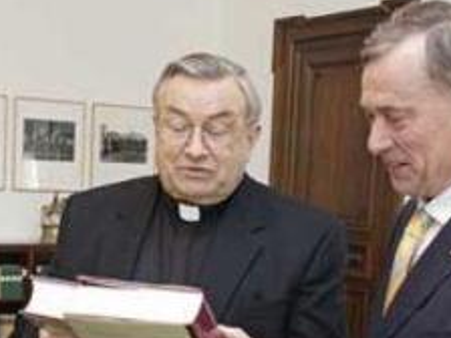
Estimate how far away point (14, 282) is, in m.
6.062
